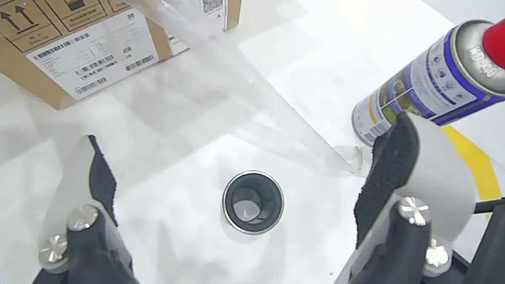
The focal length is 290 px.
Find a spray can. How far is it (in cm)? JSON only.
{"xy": [474, 68], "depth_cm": 18.8}
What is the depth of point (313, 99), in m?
0.35
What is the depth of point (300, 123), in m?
0.34
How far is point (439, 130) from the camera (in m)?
0.09
